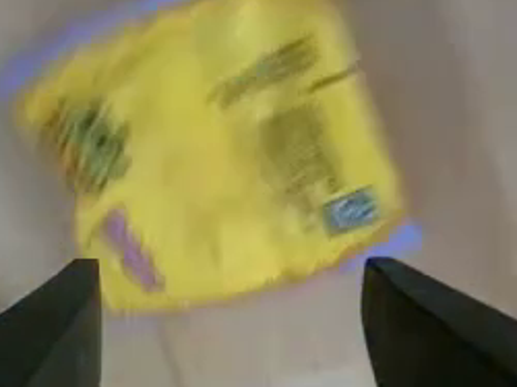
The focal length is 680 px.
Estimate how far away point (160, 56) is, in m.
0.153
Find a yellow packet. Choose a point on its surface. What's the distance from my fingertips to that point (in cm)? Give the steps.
Where the fingertips would meet: pixel (252, 296), depth ≈ 10.9 cm
Yellow packet: pixel (216, 141), depth ≈ 15.6 cm
Ahead = object depth - fingertip depth = 15.6 - 10.9 = 4.7 cm
Right of the fingertips ≈ -0.4 cm
Down from the fingertips ≈ -2.8 cm
Straight-line distance = √(ahead² + right² + down²) = √(4.7² + (-0.4)² + (-2.8)²) = 5.5 cm
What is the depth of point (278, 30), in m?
0.151
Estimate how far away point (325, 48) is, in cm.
15.1
